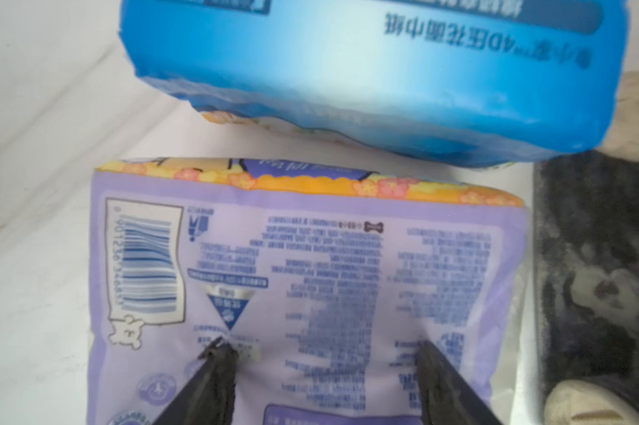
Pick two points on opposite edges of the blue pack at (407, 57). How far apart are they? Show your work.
True size ≈ 12.4 cm
Edges: (130, 57), (622, 57)
Apparent size = 622 − 130 = 492 px
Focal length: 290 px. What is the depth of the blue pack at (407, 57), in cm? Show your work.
Depth = focal length × true size / apparent size = 290 × 12.4 / 492 = 7.3 cm
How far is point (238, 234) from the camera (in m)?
0.08
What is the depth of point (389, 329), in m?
0.08
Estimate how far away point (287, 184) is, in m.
0.08
